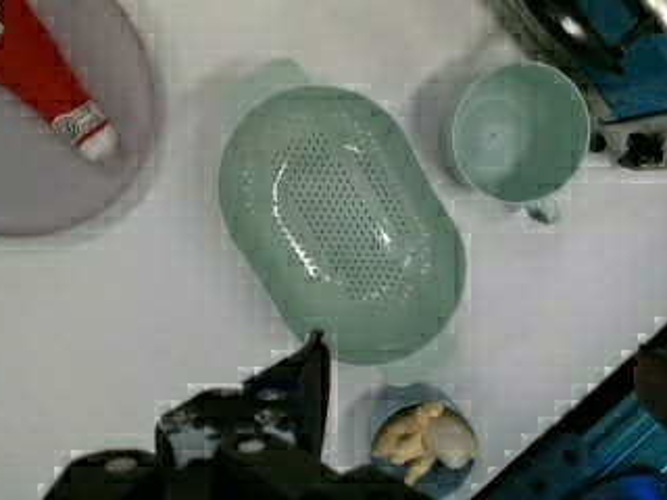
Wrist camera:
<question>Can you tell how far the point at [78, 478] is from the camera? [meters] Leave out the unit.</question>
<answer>0.093</answer>
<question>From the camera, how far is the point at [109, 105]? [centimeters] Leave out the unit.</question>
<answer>48.7</answer>
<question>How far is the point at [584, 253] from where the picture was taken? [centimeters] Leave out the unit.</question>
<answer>58.1</answer>
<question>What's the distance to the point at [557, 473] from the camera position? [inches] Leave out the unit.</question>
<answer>22.7</answer>
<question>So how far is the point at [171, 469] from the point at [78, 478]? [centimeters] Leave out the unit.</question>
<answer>1.4</answer>
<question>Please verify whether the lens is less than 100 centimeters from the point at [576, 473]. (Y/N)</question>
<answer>Y</answer>
